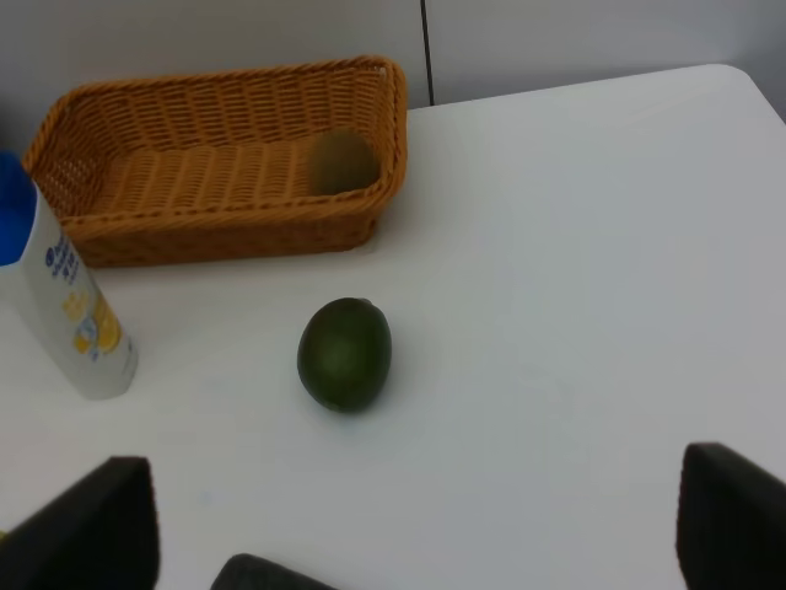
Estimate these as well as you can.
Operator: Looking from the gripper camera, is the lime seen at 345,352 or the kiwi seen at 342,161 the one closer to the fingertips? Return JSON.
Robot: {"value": "lime"}
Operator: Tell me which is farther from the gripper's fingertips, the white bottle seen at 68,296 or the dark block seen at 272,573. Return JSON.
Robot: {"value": "white bottle"}
